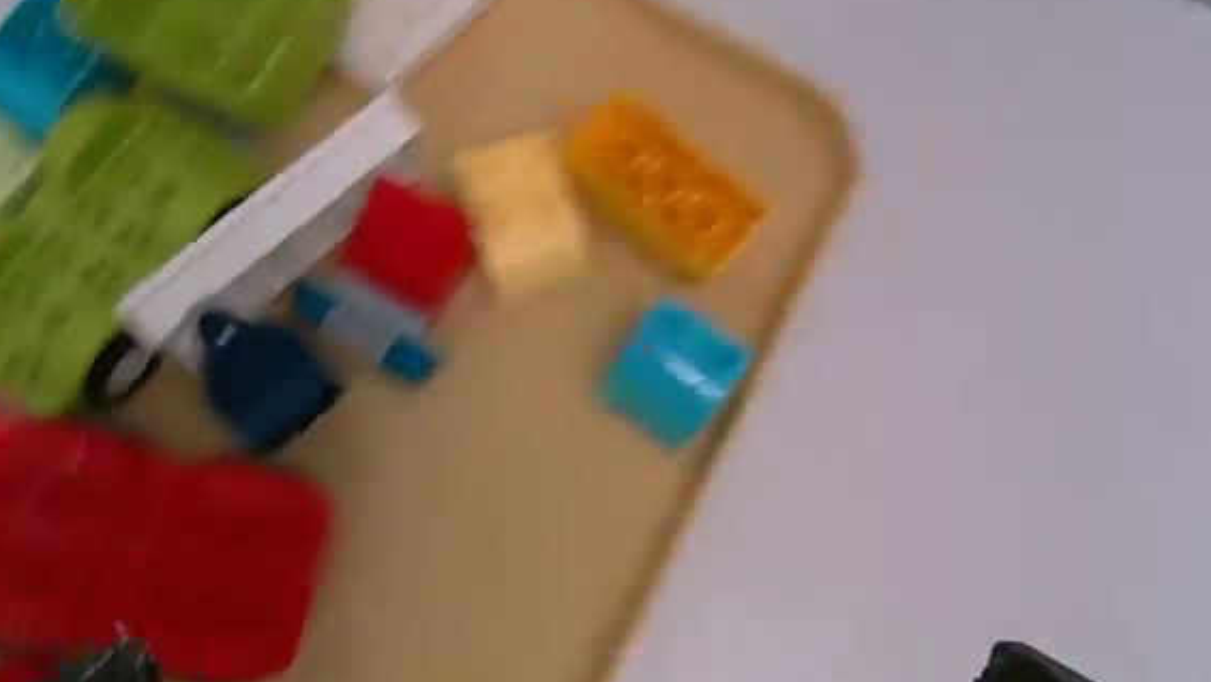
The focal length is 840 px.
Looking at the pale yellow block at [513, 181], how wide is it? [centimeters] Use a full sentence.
Width-wise, the pale yellow block at [513, 181] comes in at 3.3 cm.
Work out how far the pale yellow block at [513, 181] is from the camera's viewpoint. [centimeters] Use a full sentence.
The pale yellow block at [513, 181] has a depth from the camera of 26.2 cm.
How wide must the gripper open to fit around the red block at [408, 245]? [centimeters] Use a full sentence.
Side to side, the width of the red block at [408, 245] is about 3.5 cm.
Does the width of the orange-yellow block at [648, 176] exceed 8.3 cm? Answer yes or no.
no
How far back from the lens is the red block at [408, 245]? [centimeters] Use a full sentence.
The red block at [408, 245] is at a depth of 24.9 cm.
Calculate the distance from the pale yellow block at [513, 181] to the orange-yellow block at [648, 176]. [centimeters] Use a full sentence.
Measured in 3D, the distance from the pale yellow block at [513, 181] to the orange-yellow block at [648, 176] is 4.3 cm.
